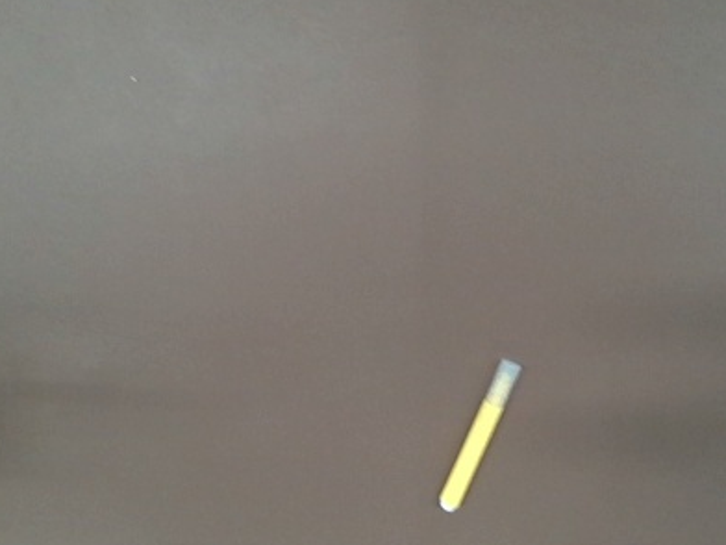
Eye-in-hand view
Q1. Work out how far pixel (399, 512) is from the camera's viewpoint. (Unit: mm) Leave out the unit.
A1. 575

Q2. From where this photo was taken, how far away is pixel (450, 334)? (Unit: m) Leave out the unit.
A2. 0.546

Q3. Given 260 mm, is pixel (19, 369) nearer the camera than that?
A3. Nope

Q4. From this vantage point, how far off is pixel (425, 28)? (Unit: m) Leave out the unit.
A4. 0.514

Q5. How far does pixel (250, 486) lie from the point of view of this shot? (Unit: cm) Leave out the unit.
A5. 59.1

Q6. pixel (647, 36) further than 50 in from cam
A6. Nope

